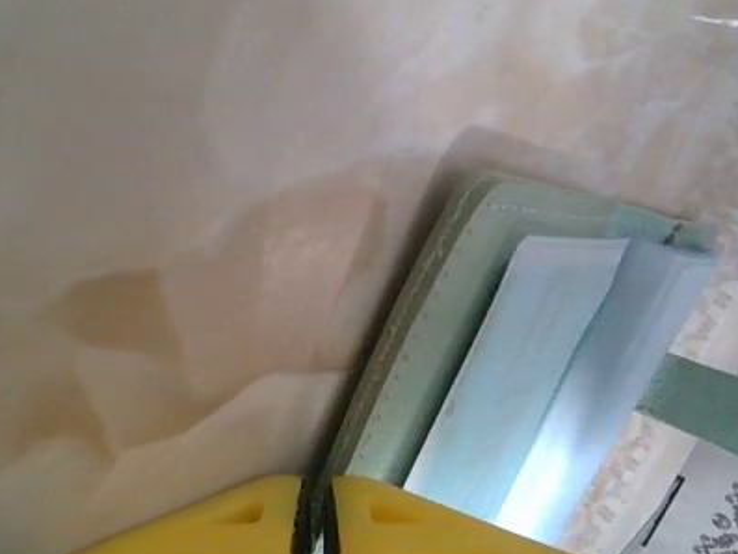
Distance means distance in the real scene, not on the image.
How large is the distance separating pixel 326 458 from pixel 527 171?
49 millimetres

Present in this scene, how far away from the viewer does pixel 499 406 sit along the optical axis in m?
0.126

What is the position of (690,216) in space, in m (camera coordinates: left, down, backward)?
(-0.086, -0.016, -0.203)

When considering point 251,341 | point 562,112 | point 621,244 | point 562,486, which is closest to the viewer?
point 251,341

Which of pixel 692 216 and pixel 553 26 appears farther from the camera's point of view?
pixel 692 216

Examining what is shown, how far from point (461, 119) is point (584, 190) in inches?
2.00

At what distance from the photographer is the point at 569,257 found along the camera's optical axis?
0.121 metres

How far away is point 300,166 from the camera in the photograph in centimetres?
6.7

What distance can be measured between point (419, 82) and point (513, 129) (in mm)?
26

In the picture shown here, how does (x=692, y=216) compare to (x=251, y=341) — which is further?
(x=692, y=216)

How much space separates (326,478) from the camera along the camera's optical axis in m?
0.097

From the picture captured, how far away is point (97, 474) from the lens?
0.217 ft

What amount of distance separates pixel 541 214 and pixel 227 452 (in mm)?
55

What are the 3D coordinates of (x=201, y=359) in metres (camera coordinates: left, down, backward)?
(0.016, 0.008, -0.070)

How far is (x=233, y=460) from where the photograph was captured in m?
0.083

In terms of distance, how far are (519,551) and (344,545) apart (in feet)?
0.055

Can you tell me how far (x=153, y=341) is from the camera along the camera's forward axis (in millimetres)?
63

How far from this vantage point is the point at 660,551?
706mm

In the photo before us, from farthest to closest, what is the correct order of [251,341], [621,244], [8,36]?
1. [621,244]
2. [251,341]
3. [8,36]

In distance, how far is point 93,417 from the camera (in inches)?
2.44

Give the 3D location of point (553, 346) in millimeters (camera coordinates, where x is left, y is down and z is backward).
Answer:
(-33, 12, -135)

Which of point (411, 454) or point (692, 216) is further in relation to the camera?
point (692, 216)
